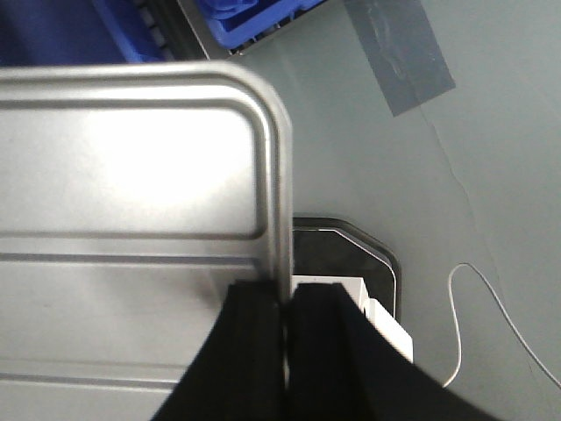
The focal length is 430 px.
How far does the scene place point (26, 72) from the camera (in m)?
0.12

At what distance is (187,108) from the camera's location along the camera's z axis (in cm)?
11.6

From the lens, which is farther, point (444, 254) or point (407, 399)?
point (444, 254)

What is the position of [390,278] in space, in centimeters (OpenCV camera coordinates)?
(31.4, 22.9, 121.3)

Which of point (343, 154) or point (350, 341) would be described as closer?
point (350, 341)

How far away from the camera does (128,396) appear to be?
0.14 metres

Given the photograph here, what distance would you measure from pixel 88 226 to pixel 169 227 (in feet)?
0.07

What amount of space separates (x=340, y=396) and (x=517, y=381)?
1.44 m

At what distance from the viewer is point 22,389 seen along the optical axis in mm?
145

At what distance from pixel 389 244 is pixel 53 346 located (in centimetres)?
92.4

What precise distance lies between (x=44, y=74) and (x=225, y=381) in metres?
0.09

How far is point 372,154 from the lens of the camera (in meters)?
0.93

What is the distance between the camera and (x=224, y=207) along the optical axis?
0.10m

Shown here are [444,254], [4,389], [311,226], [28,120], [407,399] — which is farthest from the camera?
[311,226]

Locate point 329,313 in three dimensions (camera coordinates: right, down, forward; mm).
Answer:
(11, 26, 97)

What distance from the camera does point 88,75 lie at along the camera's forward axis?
11.2 centimetres

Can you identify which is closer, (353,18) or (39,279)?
(39,279)

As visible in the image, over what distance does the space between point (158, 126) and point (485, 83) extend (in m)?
0.93

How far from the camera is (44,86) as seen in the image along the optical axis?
11.6cm

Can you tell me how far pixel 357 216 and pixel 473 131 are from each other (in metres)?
0.30

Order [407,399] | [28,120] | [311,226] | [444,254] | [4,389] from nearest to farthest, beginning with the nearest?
[407,399]
[28,120]
[4,389]
[444,254]
[311,226]

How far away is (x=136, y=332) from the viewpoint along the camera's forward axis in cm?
12.5

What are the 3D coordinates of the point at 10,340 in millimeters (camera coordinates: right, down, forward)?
(-81, 44, 132)
